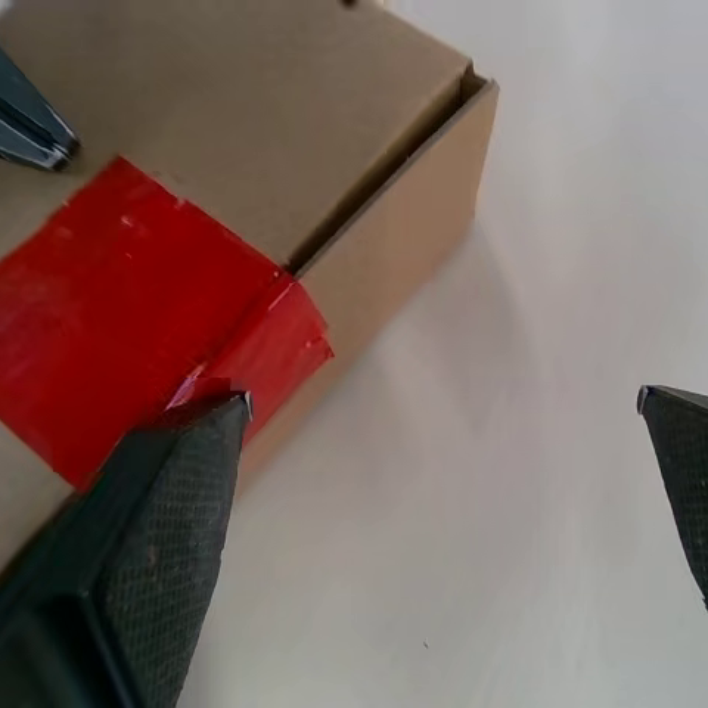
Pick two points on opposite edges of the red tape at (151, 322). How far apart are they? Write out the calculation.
Physical span ≈ 4.9 cm
Opposite edges: (18, 434), (247, 243)
Apparent span = √((247 - 18)² + (434 - 243)²) = 298 px
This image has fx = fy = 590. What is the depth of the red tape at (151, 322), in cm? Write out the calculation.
Depth = focal length × physical span / apparent span = 590 × 4.9 / 298 = 9.7 cm
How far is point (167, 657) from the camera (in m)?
0.07
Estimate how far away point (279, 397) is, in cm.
12.3
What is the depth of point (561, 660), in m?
0.13
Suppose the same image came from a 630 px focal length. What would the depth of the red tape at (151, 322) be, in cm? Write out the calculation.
Depth = focal length × physical span / apparent span = 630 × 4.9 / 298 = 10.4 cm
